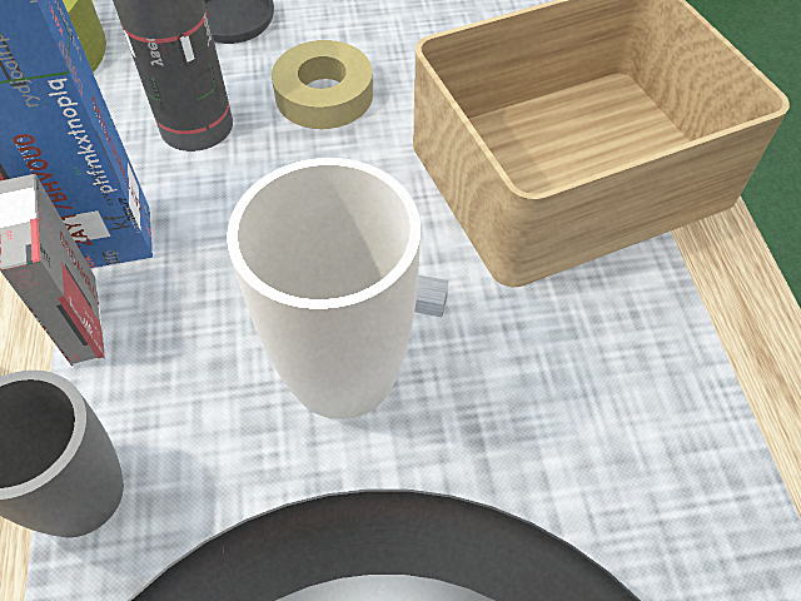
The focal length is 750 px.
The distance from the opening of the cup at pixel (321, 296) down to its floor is 11.2 cm.
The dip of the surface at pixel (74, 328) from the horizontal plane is 90 deg.
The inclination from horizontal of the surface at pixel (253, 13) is 0 deg.
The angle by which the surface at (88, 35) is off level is 90 deg.
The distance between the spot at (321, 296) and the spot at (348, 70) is 18.6 cm.
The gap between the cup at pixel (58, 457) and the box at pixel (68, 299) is 4.3 cm.
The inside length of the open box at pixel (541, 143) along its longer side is 16.0 cm.
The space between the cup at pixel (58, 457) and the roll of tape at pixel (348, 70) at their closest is 23.6 cm.
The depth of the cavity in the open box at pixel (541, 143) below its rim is 7.1 cm.
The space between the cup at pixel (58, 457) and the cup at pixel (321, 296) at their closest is 7.4 cm.
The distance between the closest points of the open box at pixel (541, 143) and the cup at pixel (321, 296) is 6.4 cm.
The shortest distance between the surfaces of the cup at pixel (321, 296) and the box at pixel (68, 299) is 8.8 cm.
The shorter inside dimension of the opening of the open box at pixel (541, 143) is 12.6 cm.
